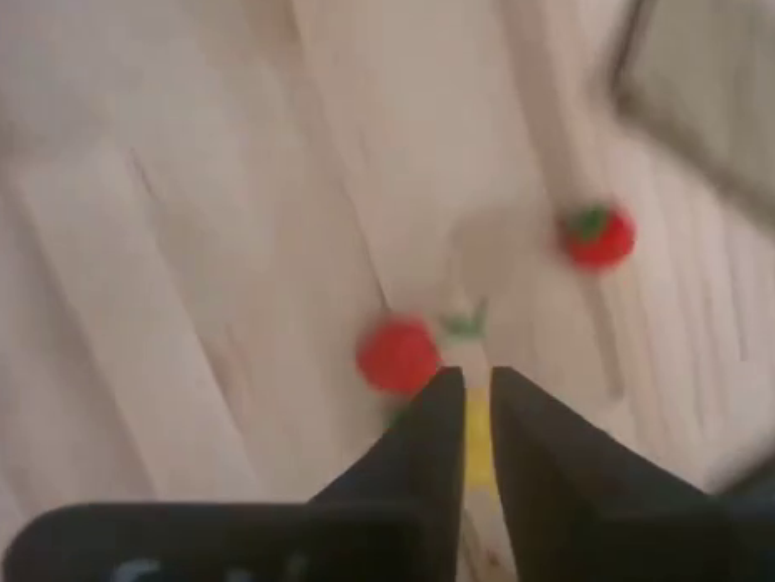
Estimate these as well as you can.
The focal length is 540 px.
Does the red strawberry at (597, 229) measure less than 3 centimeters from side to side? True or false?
False
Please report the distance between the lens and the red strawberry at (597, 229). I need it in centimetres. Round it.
Approx. 31 centimeters
